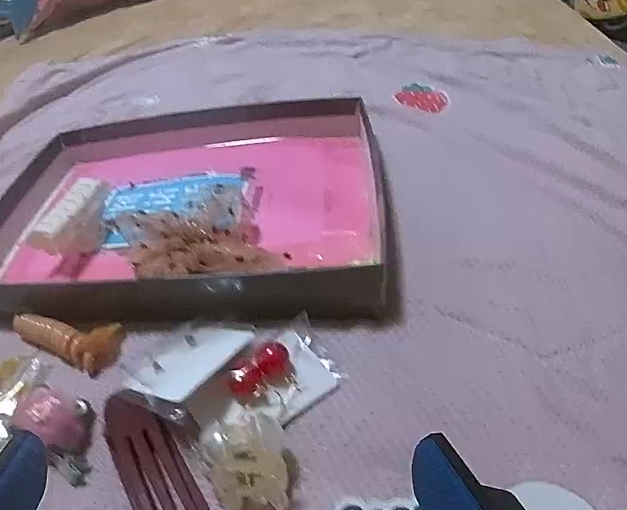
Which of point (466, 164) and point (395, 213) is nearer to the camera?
point (395, 213)

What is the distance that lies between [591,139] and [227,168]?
34.5 cm

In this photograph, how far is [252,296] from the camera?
271 mm

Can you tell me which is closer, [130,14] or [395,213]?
[395,213]

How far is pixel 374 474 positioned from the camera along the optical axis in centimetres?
20.9

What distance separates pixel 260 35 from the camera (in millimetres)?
698

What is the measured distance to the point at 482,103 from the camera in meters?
0.481

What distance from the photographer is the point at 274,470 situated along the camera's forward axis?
0.653 ft

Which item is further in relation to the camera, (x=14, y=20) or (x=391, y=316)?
(x=14, y=20)

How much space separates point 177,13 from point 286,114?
0.756 metres

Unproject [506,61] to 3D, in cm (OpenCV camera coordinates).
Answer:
(25.7, -25.1, 57.7)

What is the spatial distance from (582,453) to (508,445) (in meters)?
0.040

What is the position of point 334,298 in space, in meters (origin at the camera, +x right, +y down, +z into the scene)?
(0.012, 0.023, 0.272)

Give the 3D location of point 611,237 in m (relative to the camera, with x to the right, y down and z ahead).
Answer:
(0.219, -0.018, 0.315)

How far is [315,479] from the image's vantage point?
21.0 cm

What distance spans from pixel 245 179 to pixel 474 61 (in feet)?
1.206

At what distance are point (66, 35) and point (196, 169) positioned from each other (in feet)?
3.235

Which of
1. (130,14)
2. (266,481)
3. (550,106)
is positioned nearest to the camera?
(266,481)

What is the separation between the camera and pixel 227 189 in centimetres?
34.3

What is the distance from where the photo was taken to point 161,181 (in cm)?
41.7

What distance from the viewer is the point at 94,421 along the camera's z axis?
9.33 inches

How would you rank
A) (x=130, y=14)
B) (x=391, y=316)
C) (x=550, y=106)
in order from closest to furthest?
(x=391, y=316) → (x=550, y=106) → (x=130, y=14)

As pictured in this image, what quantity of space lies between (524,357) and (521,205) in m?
0.140
